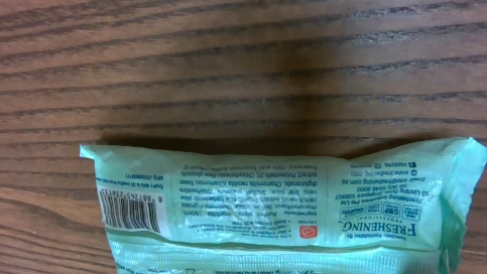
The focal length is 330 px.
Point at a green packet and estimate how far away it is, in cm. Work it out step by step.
Pixel: (268, 246)
Opposite edges: (113, 254), (460, 247)
Span in the image = √((460 − 113)² + (254 − 247)²) = 347 px
Actual span ≈ 11.3 cm
Distance from the camera = focal length × actual span ÷ span in the image = 330 × 11.3 ÷ 347 = 10.7 cm
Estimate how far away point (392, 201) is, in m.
0.09
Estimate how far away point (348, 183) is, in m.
0.09
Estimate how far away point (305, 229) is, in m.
0.10
